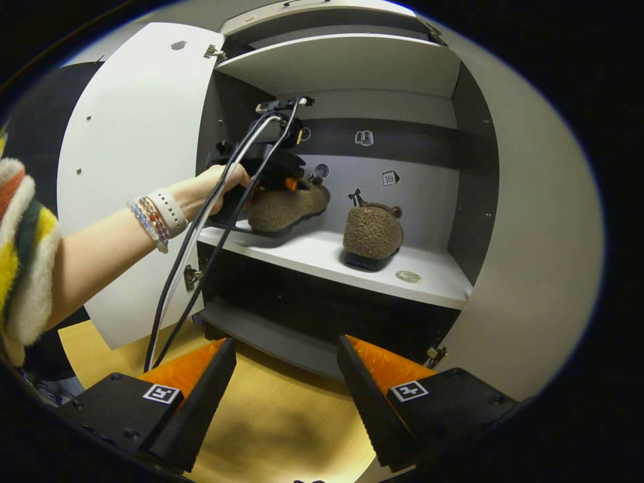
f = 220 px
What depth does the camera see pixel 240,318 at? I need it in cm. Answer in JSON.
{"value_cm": 39}
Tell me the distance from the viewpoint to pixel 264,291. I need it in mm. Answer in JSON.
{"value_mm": 515}
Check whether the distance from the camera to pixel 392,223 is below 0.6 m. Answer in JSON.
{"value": true}
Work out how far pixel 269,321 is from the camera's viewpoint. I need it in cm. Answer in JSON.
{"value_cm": 40}
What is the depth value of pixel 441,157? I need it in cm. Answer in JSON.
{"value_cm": 41}
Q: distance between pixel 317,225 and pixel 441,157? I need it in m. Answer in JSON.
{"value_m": 0.37}
